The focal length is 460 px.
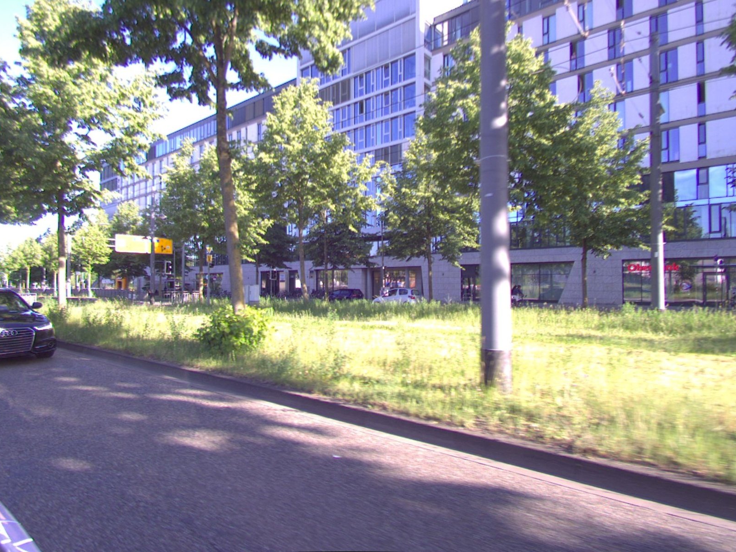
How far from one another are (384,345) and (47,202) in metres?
12.8

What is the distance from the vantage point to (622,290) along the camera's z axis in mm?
36757

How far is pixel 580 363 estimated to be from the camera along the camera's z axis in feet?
24.2

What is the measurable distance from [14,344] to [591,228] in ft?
93.5

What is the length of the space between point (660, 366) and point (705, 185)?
34089 millimetres

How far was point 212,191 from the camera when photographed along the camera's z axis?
28523 mm

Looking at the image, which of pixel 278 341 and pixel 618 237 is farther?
pixel 618 237

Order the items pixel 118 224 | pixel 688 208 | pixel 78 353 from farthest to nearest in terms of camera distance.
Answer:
pixel 118 224 > pixel 688 208 > pixel 78 353

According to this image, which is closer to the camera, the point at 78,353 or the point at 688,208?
the point at 78,353

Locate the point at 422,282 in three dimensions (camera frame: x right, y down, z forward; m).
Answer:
(5.60, 0.62, 48.24)

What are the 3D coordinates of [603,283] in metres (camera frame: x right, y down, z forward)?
(18.84, 0.56, 37.61)

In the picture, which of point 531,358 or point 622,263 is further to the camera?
point 622,263

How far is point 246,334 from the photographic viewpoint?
725cm

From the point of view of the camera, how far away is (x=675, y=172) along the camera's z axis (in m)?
34.8

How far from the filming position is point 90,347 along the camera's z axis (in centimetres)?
968

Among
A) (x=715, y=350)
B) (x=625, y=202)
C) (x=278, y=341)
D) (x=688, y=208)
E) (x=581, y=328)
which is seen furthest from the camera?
(x=688, y=208)

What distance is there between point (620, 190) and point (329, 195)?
590 inches

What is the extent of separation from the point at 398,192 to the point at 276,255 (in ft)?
56.7

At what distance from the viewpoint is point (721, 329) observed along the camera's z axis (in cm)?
1182

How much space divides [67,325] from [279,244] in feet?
106

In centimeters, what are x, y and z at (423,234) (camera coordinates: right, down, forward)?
(404, -298, 3378)

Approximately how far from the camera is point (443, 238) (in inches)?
1253

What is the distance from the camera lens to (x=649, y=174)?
46.7ft
